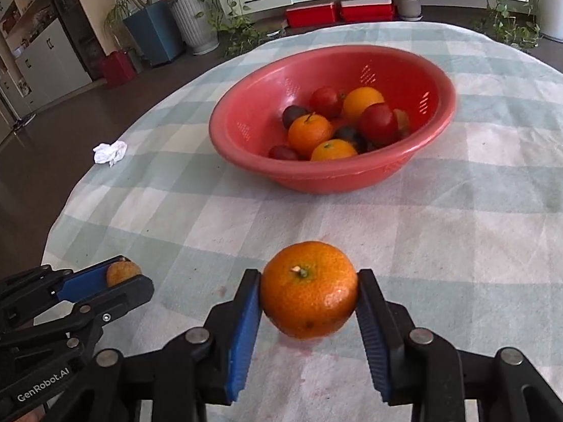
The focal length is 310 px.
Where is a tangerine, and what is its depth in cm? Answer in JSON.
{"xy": [309, 289], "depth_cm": 10.8}
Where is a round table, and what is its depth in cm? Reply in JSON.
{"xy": [560, 253], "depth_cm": 15.2}
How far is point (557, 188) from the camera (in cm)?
18.4
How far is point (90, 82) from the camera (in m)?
2.672
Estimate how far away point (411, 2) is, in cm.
159.9
